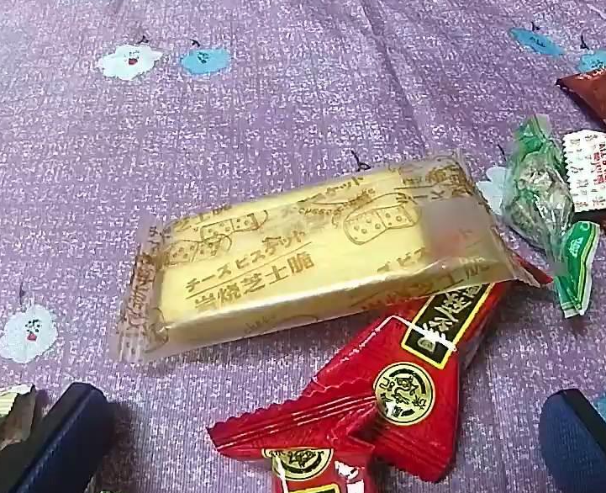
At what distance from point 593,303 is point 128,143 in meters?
0.15

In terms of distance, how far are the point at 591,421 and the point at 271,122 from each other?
13.3 cm

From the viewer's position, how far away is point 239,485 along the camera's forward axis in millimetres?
105

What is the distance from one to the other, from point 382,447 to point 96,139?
13.8 centimetres

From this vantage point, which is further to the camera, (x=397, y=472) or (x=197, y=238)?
(x=197, y=238)

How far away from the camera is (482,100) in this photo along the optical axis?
17.7cm

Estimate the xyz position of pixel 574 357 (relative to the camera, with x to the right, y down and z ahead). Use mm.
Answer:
(70, 29, 118)

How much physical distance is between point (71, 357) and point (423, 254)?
9.1 cm

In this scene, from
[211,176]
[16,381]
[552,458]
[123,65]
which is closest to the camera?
[552,458]

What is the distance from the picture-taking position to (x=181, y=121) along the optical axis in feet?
0.57

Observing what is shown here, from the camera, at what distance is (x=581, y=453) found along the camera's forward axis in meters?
0.08

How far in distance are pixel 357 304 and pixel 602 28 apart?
8.13 inches

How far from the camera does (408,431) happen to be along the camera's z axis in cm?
10.3

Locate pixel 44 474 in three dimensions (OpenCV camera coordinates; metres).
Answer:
(-0.047, 0.041, 0.079)

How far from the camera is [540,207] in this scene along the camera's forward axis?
132mm

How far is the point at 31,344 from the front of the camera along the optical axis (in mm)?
125

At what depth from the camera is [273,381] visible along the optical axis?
0.12 metres

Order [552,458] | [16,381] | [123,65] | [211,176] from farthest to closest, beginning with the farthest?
1. [123,65]
2. [211,176]
3. [16,381]
4. [552,458]

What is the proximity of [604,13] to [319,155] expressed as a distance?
0.19 meters

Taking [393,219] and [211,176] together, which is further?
[211,176]

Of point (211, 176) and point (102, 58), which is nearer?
point (211, 176)

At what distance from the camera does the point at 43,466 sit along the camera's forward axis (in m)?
0.08

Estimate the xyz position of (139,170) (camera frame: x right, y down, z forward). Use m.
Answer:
(-0.053, -0.025, 0.161)
